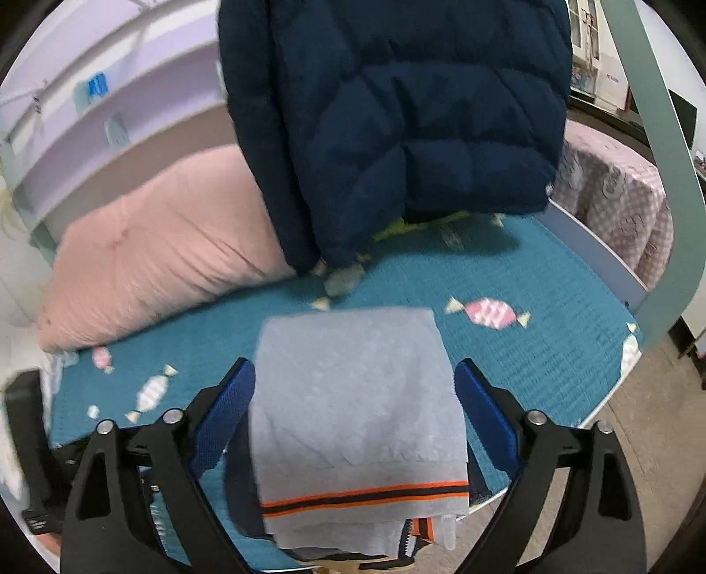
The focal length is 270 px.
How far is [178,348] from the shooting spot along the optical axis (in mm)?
487

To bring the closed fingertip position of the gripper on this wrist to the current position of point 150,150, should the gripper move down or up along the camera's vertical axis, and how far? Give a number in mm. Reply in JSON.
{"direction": "up", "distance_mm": 592}

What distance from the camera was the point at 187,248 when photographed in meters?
0.516

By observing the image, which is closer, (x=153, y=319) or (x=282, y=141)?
(x=282, y=141)

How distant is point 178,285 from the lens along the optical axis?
50.1 centimetres

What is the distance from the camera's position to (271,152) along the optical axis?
0.849 feet

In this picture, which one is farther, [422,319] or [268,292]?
[268,292]

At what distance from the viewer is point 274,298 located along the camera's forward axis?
21.72 inches

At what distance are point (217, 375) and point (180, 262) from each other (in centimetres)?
26.8

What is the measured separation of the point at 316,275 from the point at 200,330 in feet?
0.936

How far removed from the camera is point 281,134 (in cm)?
24.9

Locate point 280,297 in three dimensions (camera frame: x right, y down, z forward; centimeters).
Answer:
(-15.8, 1.8, 55.1)

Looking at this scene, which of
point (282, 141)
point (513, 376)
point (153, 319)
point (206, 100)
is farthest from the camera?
point (206, 100)

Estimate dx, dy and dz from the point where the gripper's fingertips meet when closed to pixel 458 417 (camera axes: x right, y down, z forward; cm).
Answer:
(10.9, 10.3, 13.0)

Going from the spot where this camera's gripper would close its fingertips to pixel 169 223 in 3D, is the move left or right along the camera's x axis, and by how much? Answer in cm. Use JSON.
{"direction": "left", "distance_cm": 45.3}

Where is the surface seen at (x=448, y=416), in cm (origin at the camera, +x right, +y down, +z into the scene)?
(9.9, 13.8, 26.1)

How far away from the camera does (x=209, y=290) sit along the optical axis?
51.9 cm

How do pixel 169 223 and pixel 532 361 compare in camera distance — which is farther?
pixel 169 223

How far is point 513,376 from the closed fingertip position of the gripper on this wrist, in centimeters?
36.0

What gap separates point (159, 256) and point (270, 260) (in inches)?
11.77

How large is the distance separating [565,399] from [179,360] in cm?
72.5

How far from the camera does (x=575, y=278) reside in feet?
1.601

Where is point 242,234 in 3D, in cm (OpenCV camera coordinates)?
(-23.6, -11.1, 51.9)

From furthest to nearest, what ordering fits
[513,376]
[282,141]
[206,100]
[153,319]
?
[206,100]
[153,319]
[513,376]
[282,141]

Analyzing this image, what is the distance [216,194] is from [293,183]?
0.358 metres

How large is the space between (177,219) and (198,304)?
21.2 cm

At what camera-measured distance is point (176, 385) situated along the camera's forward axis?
0.426m
